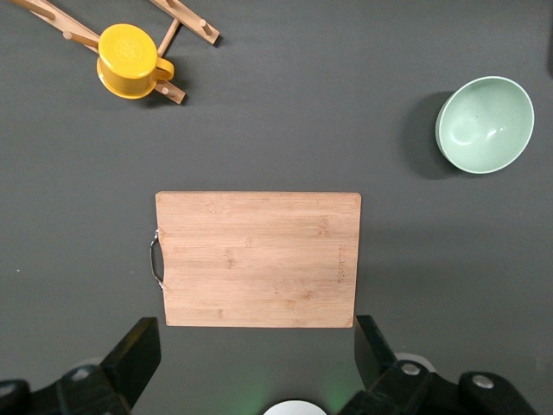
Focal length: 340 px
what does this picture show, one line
A top-down view of a grey surface with a wooden board, a yellow mug on a wooden rack and a mint-green bowl, with a black gripper at the bottom.
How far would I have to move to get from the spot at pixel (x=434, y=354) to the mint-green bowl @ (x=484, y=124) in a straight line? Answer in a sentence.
The Euclidean distance from the spot at pixel (x=434, y=354) to the mint-green bowl @ (x=484, y=124) measures 414 millimeters.
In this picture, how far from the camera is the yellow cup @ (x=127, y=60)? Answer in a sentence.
The picture puts the yellow cup @ (x=127, y=60) at a depth of 408 millimeters.
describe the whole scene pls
A rectangular wooden board with a metal handle lies in the middle of a dark grey surface. A yellow mug sits by a wooden peg rack at the top left, and a pale green bowl is at the upper right. Black gripper parts show along the bottom edge.
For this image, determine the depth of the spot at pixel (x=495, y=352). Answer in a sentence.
Relative to the camera, the spot at pixel (x=495, y=352) sits at a depth of 616 millimeters.
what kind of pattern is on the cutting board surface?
Light wood grain
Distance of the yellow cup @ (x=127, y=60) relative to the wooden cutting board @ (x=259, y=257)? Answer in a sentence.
The distance of the wooden cutting board @ (x=259, y=257) from the yellow cup @ (x=127, y=60) is about 342 millimeters.
